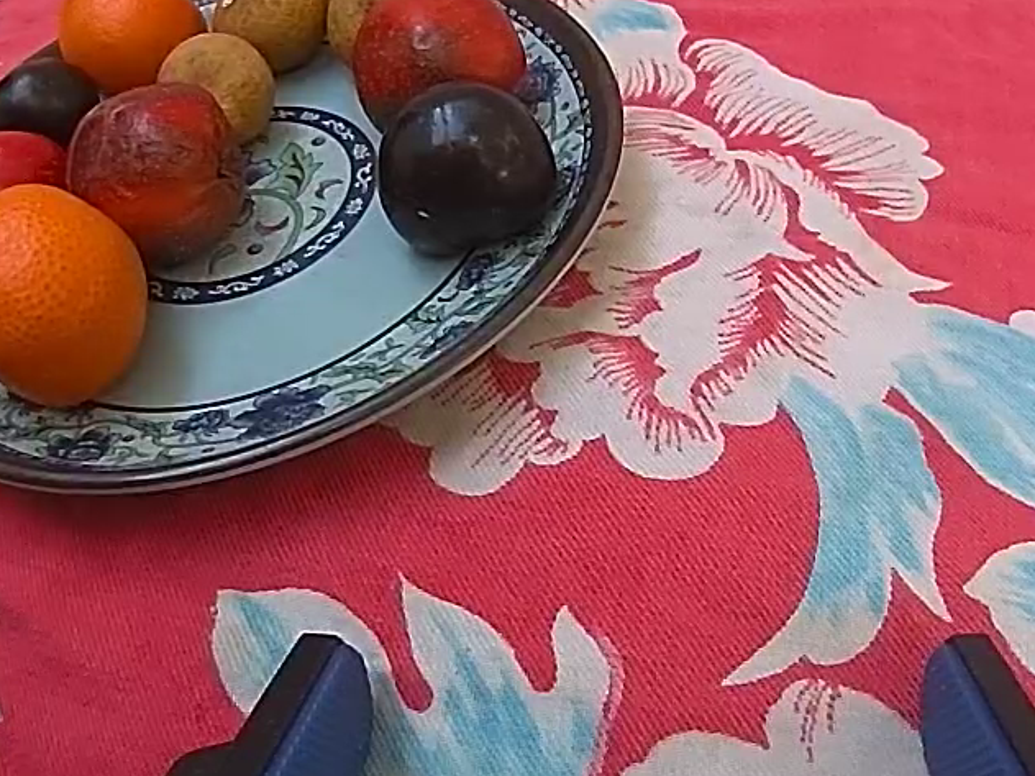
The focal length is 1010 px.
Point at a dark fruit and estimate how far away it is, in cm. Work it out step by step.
Location: (469, 166)
Edges: (380, 190), (546, 140)
Span in the image = sqrt((546 - 380)**2 + (190 - 140)**2) = 173 px
Actual span ~ 2.8 cm
Depth = focal length * actual span / span in the image = 1010 * 2.8 / 173 = 16.3 cm
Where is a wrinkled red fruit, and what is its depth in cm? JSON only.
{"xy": [433, 33], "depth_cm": 16.7}
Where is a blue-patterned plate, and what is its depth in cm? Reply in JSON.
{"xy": [315, 322], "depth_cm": 15.7}
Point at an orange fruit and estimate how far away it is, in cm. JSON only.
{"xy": [41, 286], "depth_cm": 12.7}
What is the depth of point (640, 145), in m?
0.193
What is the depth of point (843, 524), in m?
0.138
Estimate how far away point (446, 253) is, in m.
0.166
